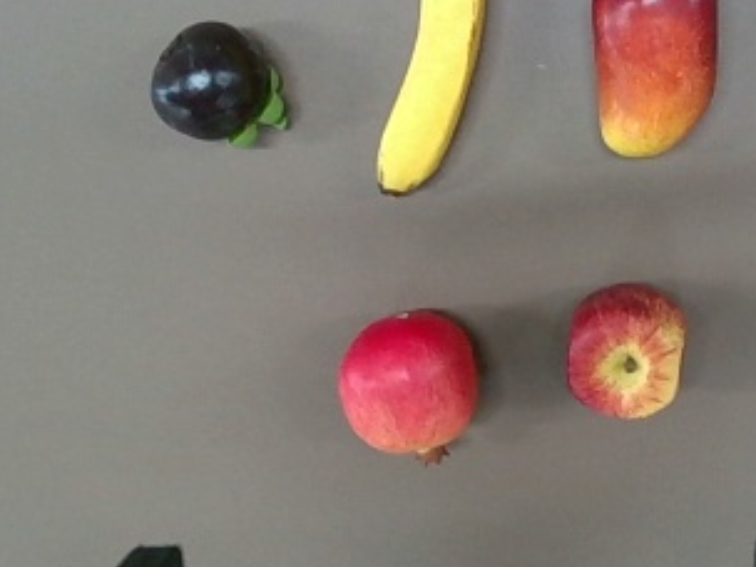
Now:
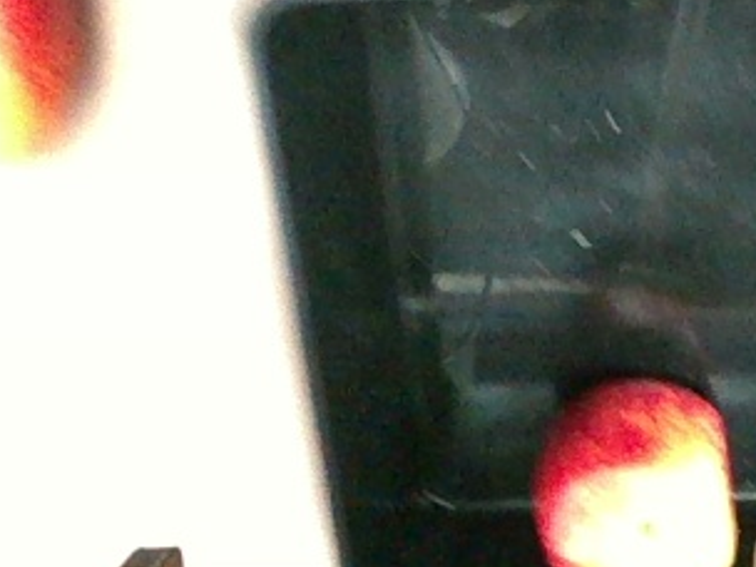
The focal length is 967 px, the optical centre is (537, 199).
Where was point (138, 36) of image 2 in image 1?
[733, 49]
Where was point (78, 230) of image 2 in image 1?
[687, 184]
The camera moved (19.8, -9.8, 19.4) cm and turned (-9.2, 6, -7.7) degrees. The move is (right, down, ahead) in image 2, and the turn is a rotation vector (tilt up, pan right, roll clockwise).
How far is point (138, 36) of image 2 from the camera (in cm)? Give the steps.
In image 1: (733, 49)
Lens distortion: small
Without the rotation = (733, 49) rotated by (9.2, -6, 7.7) degrees = (664, -89)
Disparity in x = 664 - 138 = 526 px
Pixels from centre = 664 - 537 = 127 px
Depth = (focal length * move right - pixels from centre * move ahead) / disparity = (967 * 19.8 - 127 * 19.4) / 526 = (19146.6 - 2463.8) / 526 = 16682.8 / 526 = 31.7 cm
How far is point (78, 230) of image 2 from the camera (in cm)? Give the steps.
In image 1: (687, 184)
Lens distortion: small
Without the rotation = (687, 184) rotated by (9.2, -6, 7.7) degrees = (597, 42)
Disparity in x = 597 - 78 = 519 px
Pixels from centre = 597 - 537 = 60 px
Depth = (focal length * move right - pixels from centre * move ahead) / disparity = (967 * 19.8 - 60 * 19.4) / 519 = (19146.6 - 1164) / 519 = 17982.6 / 519 = 34.6 cm
